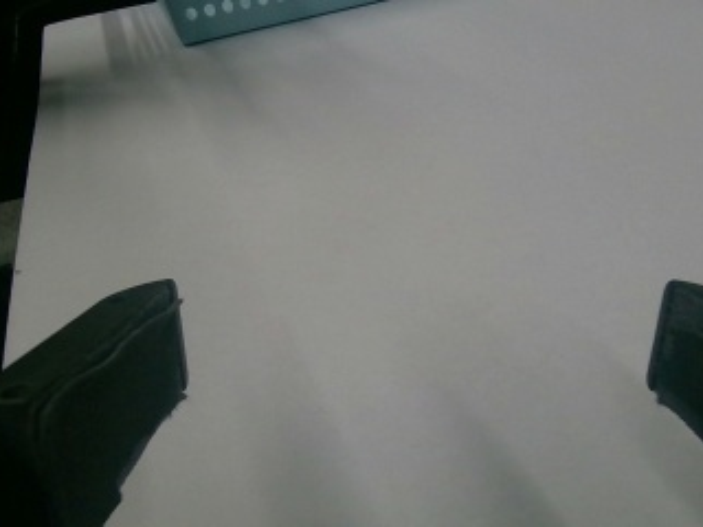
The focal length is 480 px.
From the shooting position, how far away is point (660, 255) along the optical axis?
0.566 feet

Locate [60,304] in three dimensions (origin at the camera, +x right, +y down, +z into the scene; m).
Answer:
(-0.112, 0.016, 0.189)

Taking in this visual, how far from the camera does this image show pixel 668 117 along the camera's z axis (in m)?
0.24

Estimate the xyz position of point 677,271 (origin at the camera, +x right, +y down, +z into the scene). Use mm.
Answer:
(118, 3, 166)

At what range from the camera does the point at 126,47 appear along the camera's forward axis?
40.5 centimetres

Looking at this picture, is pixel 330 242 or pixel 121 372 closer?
pixel 121 372

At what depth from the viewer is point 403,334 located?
161 millimetres

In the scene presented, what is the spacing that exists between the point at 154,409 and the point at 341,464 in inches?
2.59

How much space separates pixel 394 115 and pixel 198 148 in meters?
0.11

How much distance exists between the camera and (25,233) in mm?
225

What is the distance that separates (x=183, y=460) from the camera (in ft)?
0.45

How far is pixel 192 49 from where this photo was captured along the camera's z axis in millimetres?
386

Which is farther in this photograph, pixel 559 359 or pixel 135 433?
pixel 559 359

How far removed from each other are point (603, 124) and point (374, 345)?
0.18 meters

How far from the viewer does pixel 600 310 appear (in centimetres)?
15.8

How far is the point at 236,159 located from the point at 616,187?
0.19m
